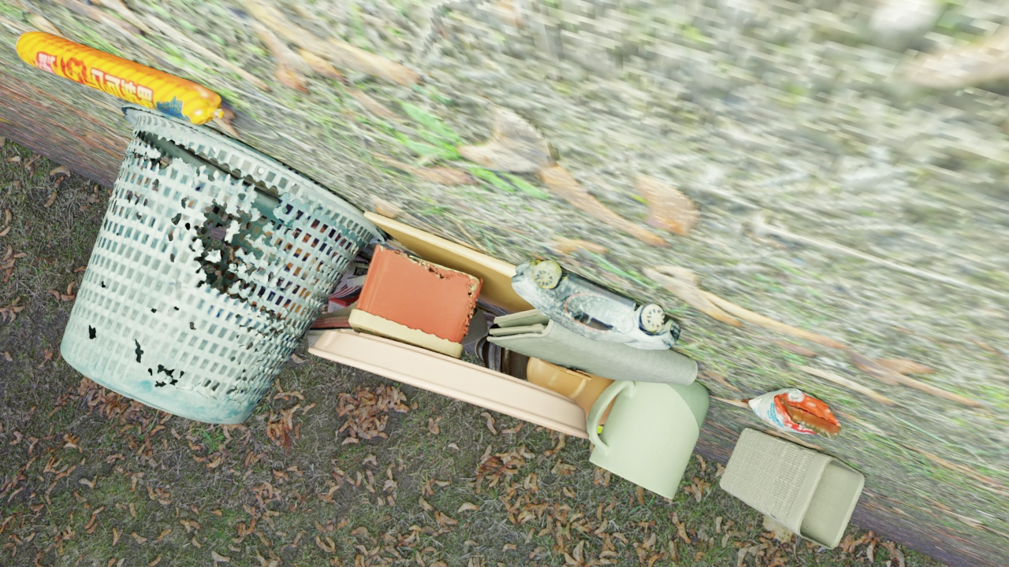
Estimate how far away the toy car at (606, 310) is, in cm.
43.3
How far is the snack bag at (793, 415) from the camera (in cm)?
49.3
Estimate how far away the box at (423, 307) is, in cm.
58.9
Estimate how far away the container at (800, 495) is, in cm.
81.1
